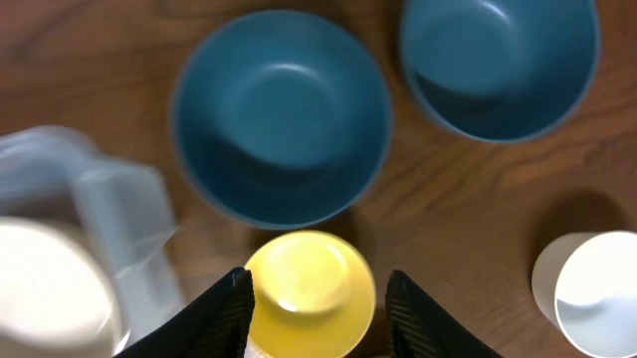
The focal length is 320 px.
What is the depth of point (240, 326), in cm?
9.5
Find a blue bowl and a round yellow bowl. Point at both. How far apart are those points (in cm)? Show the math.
Blue bowl: pixel (282, 107), depth ≈ 31.6 cm
Round yellow bowl: pixel (313, 279), depth ≈ 32.3 cm
Gap in the image plane ≈ 17.3 cm
Depth gap = 32.3 - 31.6 = 0.7 cm
Distance = √(gap in the image plane² + depth gap²) = √(17.3² + 0.7²) = 17.3 cm
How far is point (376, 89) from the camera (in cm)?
26.5
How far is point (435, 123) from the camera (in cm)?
32.9
